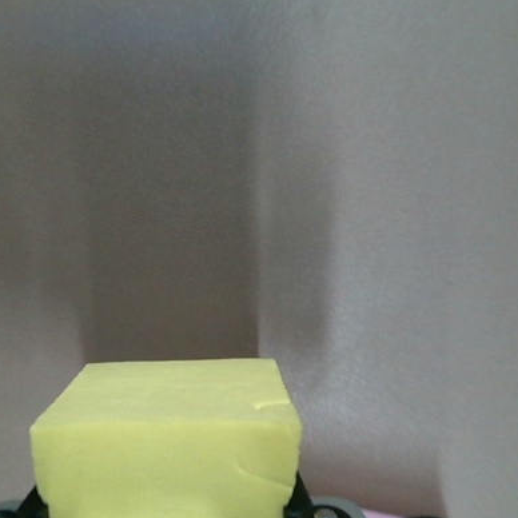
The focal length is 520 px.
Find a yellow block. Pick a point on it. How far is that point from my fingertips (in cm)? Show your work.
Where the fingertips would meet: pixel (176, 465), depth ≈ 16.4 cm
Yellow block: pixel (167, 461), depth ≈ 11.5 cm
Ahead = object depth - fingertip depth = 11.5 - 16.4 = -4.9 cm
Right of the fingertips ≈ 0.1 cm
Down from the fingertips ≈ -1.9 cm
Straight-line distance = √(ahead² + right² + down²) = √((-4.9)² + 0.1² + (-1.9)²) = 5.3 cm
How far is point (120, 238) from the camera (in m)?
0.202
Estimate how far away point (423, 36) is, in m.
0.187
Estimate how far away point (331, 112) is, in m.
0.192
